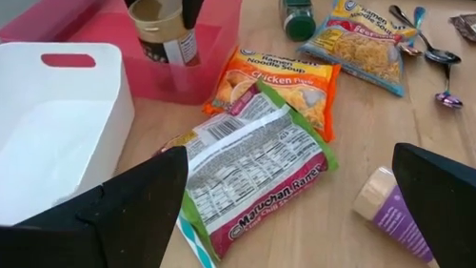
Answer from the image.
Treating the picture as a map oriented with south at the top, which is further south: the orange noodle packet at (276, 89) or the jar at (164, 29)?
the jar

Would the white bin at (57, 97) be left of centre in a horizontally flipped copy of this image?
no

